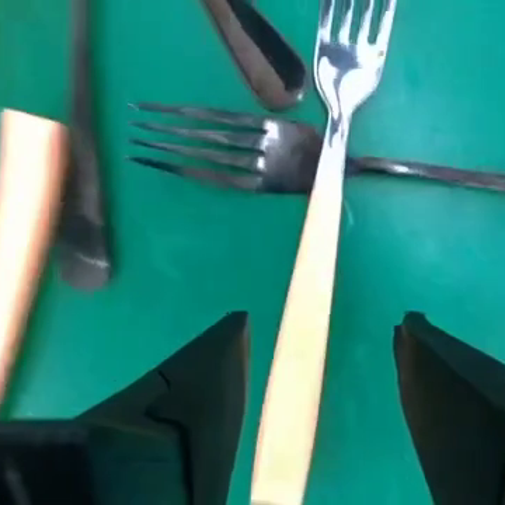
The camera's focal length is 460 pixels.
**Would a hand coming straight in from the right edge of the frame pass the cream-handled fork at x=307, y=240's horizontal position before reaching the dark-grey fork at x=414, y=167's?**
no

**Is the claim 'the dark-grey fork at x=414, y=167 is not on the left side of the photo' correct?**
yes

